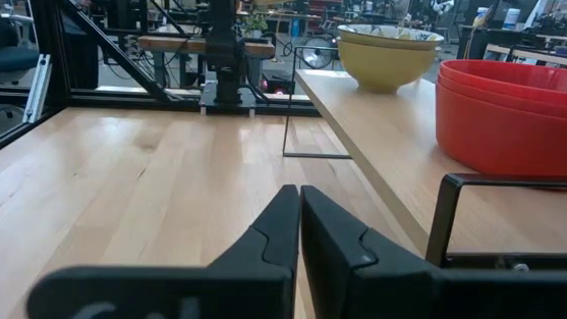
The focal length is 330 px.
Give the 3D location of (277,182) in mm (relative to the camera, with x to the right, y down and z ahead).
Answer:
(-10, 34, 487)

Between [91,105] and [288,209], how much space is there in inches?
29.49

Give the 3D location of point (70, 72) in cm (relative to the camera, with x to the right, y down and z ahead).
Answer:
(-45.2, -18.4, 66.9)

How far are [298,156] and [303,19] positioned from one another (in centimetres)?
257.4

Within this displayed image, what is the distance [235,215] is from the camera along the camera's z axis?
0.401 metres

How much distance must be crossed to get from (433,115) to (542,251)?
0.215 meters

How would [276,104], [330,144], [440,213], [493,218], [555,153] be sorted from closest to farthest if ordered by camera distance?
[440,213] < [493,218] < [555,153] < [330,144] < [276,104]

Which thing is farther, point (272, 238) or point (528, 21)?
point (528, 21)

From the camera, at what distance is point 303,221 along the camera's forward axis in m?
0.096

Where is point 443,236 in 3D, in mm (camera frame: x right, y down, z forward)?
(65, 32, 138)

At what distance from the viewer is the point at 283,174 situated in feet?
1.681

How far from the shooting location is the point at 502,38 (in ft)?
8.546

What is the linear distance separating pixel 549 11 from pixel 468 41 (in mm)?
590

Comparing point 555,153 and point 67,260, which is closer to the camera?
point 555,153

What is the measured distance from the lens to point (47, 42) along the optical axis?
610mm

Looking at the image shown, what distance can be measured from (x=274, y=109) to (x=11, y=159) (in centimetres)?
49.9

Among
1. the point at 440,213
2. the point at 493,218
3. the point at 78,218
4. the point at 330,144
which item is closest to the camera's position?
the point at 440,213

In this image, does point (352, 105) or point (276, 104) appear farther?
point (276, 104)

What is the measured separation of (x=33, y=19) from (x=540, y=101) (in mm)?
776

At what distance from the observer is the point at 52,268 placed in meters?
0.290

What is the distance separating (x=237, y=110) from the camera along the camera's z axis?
28.89 inches

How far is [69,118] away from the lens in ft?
2.044

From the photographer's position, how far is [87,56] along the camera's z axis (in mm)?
700
